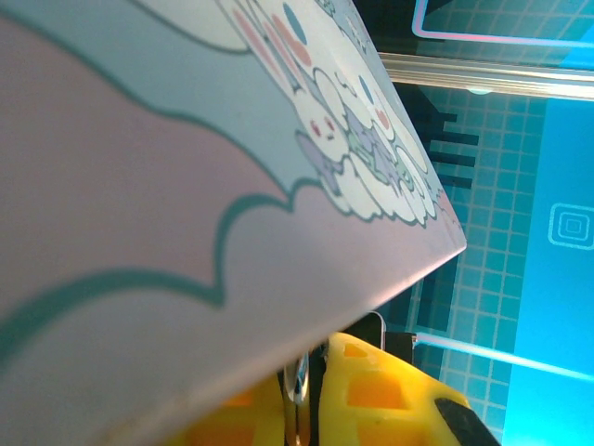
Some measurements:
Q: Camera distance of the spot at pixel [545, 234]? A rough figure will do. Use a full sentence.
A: Relative to the camera, the spot at pixel [545, 234] sits at a depth of 25 in.
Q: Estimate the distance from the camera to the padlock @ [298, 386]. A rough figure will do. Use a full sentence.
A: The camera is separated from the padlock @ [298, 386] by 3 in.
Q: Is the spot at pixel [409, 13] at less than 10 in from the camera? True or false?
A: False
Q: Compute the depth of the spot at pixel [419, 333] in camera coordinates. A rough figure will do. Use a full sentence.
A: The camera sees the spot at pixel [419, 333] at a depth of 25 in.
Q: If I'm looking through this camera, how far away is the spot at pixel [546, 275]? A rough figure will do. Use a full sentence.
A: In this image, the depth of the spot at pixel [546, 275] is roughly 25 in.
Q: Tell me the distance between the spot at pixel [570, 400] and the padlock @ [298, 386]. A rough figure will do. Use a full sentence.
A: The estimated distance from the padlock @ [298, 386] to the spot at pixel [570, 400] is 29 in.
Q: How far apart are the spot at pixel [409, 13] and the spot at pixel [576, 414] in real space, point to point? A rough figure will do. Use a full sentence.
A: The spot at pixel [576, 414] lies at a distance from the spot at pixel [409, 13] of about 28 in.
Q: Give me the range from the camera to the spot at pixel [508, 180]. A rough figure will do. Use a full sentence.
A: Looking through the camera, the spot at pixel [508, 180] is about 26 in away.
